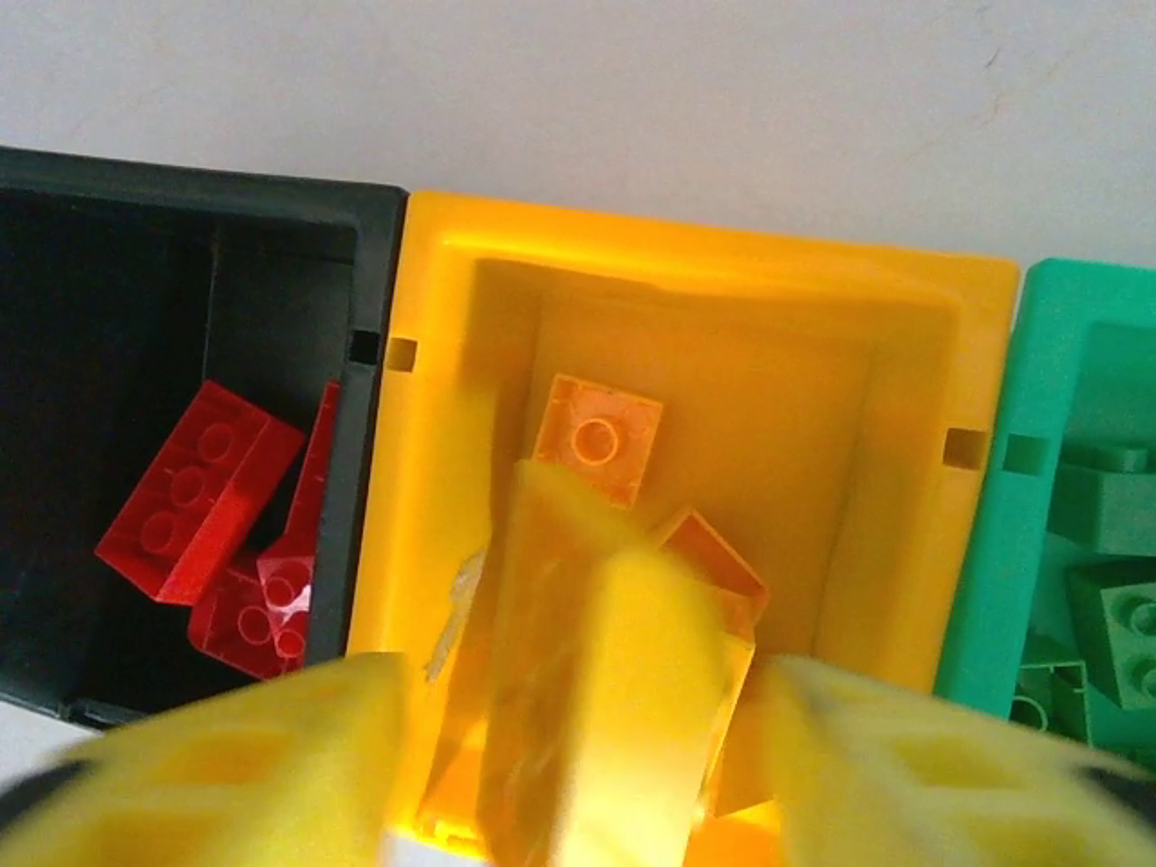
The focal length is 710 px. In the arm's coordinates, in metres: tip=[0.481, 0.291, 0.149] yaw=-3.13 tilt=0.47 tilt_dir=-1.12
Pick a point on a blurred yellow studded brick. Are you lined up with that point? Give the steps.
Blurred yellow studded brick: at (615, 723)
Where the gripper would land: (584, 687)
Gap right in the image ≈ 0.006 m
Gap up in the image ≈ 0.000 m
Image right, in the arm's axes = (cos(yaw), sin(yaw)) = (cos(-3.13), sin(-3.13)) = (-1.000, -0.012)
Image up, in the arm's axes = (-sin(yaw), cos(yaw)) = (0.012, -1.000)
Move = gap right * image right + gap up * image up = 0.006 * (-1.000, -0.012) + 0.000 * (0.012, -1.000) = (-0.006, 0.000) m
New position = tip + move = (0.481, 0.291) + (-0.006, 0.000) = (0.475, 0.291) m
Length of the move = sqrt((-0.006)^2 + 0.000^2) = 0.006 m
Lined up (within 0.02 m)? 0.006 < 0.02, so yes
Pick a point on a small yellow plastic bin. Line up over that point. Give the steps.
Small yellow plastic bin: at (452, 271)
Where the gripper would land: (584, 687)
Gap right in the image ≈ -0.040 m
Gap up in the image ≈ 0.065 m
Image right, in the arm's axes = (cos(yaw), sin(yaw)) = (cos(-3.13), sin(-3.13)) = (-1.000, -0.012)
Image up, in the arm's axes = (-sin(yaw), cos(yaw)) = (0.012, -1.000)
Move = gap right * image right + gap up * image up = -0.040 * (-1.000, -0.012) + 0.065 * (0.012, -1.000) = (0.041, -0.065) m
New position = tip + move = (0.481, 0.291) + (0.041, -0.065) = (0.522, 0.226) m
Length of the move = sqrt(0.041^2 + (-0.065)^2) = 0.077 m
Lined up to begin with (within 0.02 m)? 0.077 >= 0.02, so no
